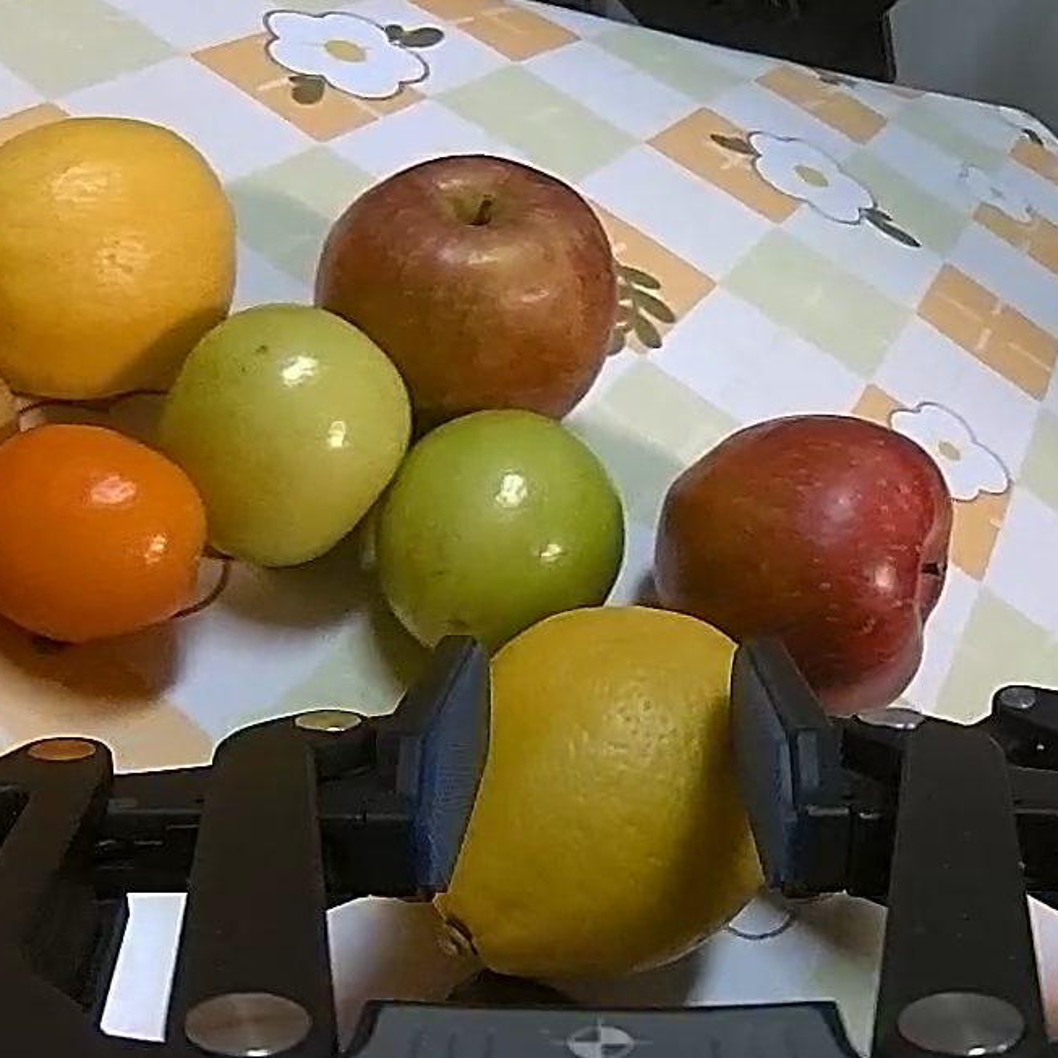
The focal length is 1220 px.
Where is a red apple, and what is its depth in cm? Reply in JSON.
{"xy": [810, 533], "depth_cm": 21.8}
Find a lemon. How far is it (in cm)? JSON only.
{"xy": [605, 856], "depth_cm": 15.9}
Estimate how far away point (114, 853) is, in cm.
8.7
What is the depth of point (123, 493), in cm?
18.4
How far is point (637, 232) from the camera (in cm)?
36.8
